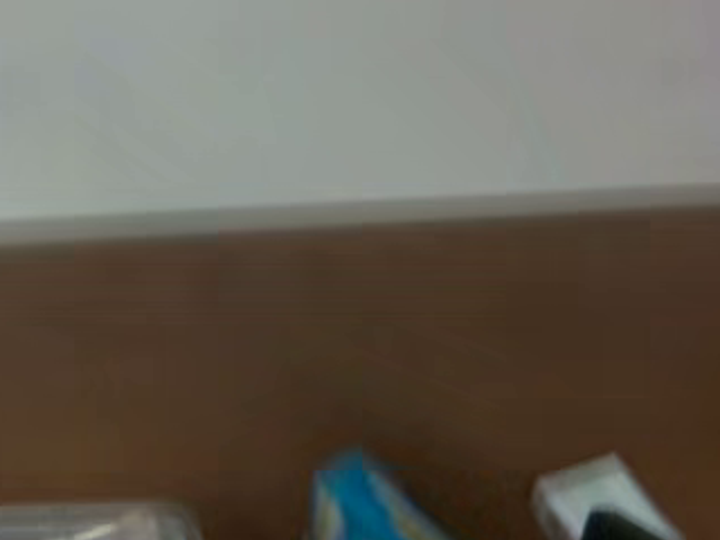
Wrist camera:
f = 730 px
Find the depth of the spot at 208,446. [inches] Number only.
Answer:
17.4
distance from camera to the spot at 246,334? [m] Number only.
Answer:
0.519
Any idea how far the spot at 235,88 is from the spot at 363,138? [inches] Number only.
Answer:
4.4
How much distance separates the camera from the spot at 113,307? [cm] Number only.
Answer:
52.7
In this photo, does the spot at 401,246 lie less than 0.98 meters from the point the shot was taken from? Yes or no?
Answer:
yes
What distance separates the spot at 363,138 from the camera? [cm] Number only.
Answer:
60.8
